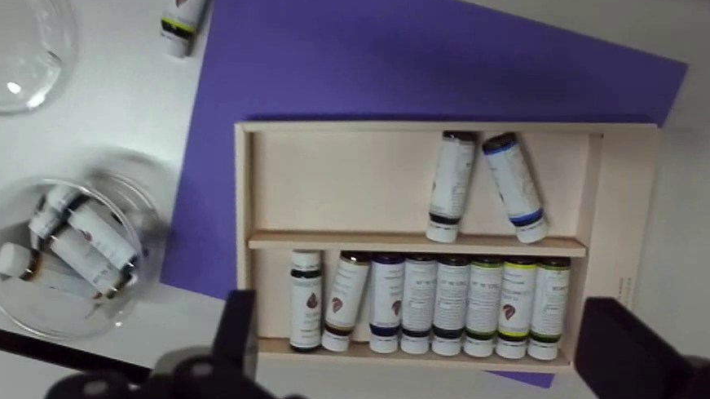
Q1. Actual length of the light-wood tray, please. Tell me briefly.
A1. Somewhere around 28.9 centimetres.

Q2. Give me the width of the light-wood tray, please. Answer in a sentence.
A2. It measures about 18.3 centimetres.

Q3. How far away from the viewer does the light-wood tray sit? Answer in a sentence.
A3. I'd say 44.6 centimetres.

